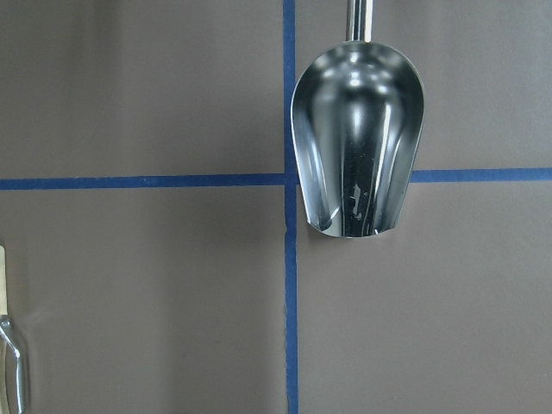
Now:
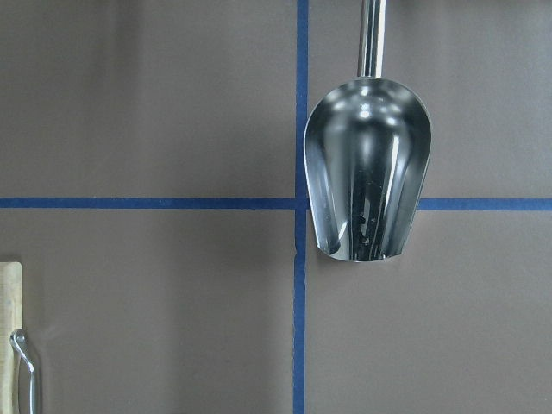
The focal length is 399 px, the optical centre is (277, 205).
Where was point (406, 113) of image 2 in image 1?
[397, 79]
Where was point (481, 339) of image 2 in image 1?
[478, 314]
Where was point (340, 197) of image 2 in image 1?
[330, 171]
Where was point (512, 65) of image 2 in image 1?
[509, 30]
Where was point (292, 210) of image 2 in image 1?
[282, 186]
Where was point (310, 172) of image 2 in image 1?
[298, 144]
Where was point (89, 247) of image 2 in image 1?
[73, 230]
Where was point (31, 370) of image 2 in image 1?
[17, 356]
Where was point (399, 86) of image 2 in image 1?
[390, 51]
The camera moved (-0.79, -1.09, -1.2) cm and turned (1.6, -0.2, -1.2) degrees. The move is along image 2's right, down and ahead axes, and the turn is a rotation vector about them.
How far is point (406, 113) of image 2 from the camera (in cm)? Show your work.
Same point in image 1: (397, 79)
Lens distortion: small
Corrected for the turn = (397, 79) rotated by (-1.6, 0.2, 1.2) degrees = (400, 94)
Shift in y = 94 - 113 = -19 px
Pixels from centre = 94 - 205 = -111 px
Depth = (focal length * move down - pixels from centre * move ahead) / shift = (399 * (-1.09) - (-111) * (-1.2)) / (-19) = (-434.91 - 133.2) / (-19) = -568.11 / (-19) = 29.9 cm
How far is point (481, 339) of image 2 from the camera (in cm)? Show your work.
Same point in image 1: (478, 314)
Lens distortion: small
Corrected for the turn = (478, 314) rotated by (-1.6, 0.2, 1.2) degrees = (479, 331)
Shift in y = 331 - 339 = -8 px, too small to triangulate
Depth by eye ~ 33.4 cm
